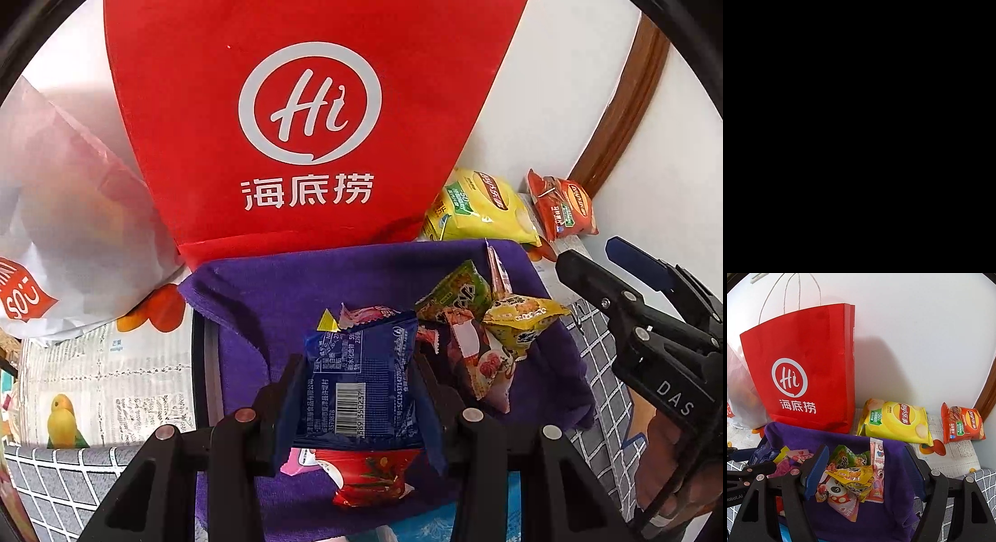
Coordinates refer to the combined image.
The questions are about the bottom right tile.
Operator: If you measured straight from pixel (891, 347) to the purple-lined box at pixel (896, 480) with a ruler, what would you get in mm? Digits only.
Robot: 292
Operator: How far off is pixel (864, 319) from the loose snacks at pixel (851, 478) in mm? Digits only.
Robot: 311
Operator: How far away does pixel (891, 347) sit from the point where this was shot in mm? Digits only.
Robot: 281
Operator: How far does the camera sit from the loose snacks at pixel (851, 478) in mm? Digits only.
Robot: 150
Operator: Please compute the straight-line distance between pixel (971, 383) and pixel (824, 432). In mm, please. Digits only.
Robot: 468
